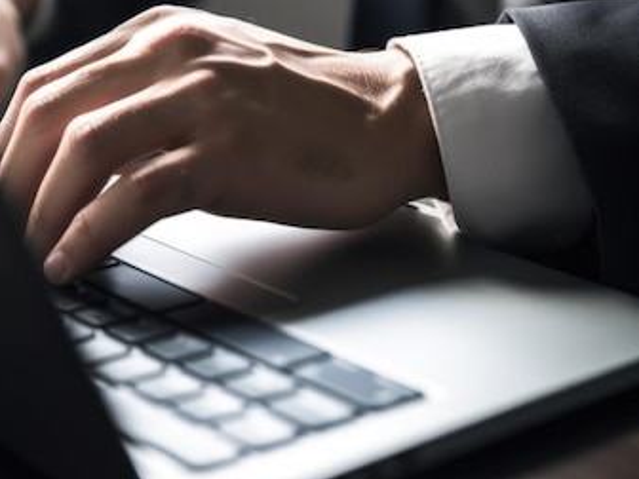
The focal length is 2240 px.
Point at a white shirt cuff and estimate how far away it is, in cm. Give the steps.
Position in the image: (501, 139)
Edge pixels: (449, 31), (550, 249)
Apparent span = sqrt((550 - 449)**2 + (249 - 31)**2) = 240 px
Real span ~ 8.5 cm
Distance from the camera = focal length * real span / apparent span = 2240 * 8.5 / 240 = 79.3 cm
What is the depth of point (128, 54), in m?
0.766
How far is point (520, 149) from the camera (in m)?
0.789
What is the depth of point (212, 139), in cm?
73.5
